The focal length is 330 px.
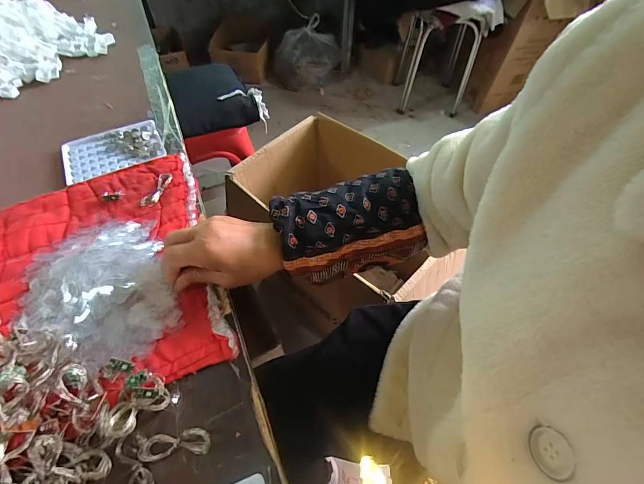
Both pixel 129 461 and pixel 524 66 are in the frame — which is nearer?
pixel 129 461

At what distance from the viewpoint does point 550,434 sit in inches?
6.74

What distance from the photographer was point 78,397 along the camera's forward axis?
0.279 meters

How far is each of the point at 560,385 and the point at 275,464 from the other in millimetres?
220

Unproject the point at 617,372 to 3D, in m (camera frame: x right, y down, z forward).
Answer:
(0.133, 0.059, 0.147)

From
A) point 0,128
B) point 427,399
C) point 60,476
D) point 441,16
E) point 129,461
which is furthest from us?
point 441,16

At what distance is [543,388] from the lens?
0.170 metres

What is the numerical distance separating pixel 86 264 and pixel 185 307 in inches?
4.42

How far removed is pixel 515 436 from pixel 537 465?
0.049 ft

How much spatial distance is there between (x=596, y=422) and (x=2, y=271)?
519mm

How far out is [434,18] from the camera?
1.356 metres

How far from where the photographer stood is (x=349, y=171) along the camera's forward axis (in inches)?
39.96

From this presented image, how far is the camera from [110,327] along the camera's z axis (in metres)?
0.319

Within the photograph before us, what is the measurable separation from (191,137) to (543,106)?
2.821ft

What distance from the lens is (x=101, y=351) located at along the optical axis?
309 millimetres

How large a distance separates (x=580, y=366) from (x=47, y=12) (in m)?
1.027

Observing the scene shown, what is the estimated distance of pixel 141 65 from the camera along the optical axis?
0.614m

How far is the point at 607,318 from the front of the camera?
0.504 feet

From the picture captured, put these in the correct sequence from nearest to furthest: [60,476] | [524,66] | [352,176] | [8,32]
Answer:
[60,476]
[8,32]
[352,176]
[524,66]

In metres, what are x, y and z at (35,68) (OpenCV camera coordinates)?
(-0.510, -0.309, 0.583)

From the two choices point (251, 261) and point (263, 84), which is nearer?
point (251, 261)

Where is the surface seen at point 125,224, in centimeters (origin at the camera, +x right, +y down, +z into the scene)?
(-23.4, -2.1, 39.0)

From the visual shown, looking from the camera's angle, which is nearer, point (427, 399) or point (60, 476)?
point (60, 476)
